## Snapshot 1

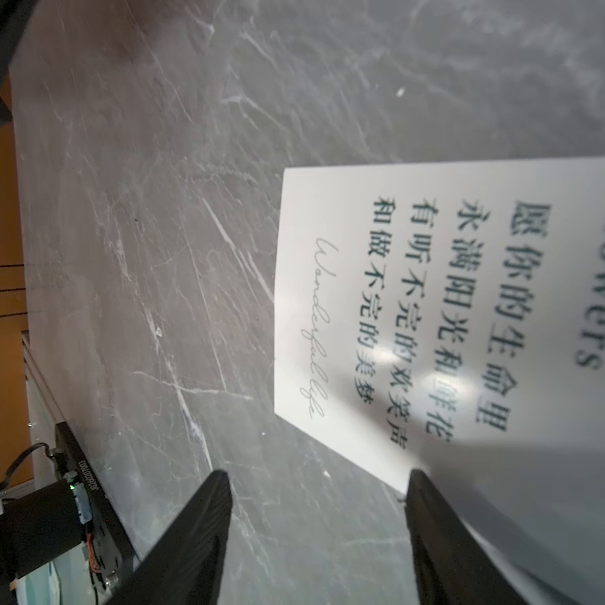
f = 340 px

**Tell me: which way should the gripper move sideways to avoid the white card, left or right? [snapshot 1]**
Left.

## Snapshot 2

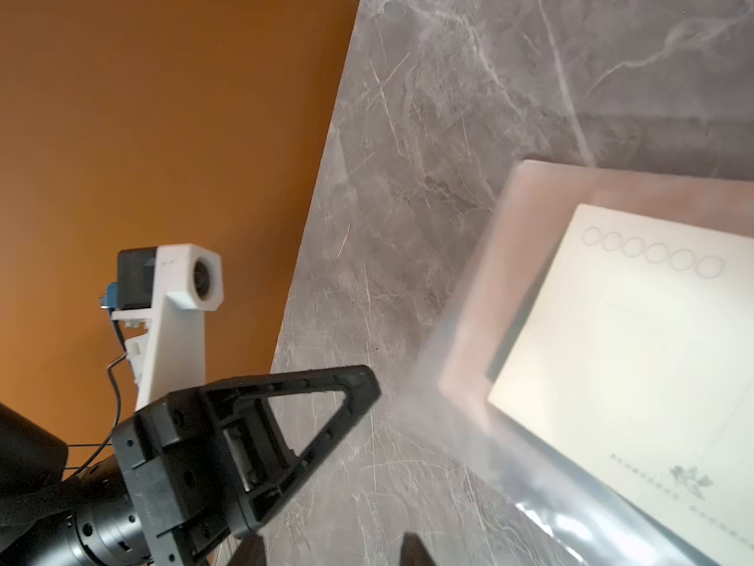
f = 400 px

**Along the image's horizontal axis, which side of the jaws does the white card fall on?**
Right.

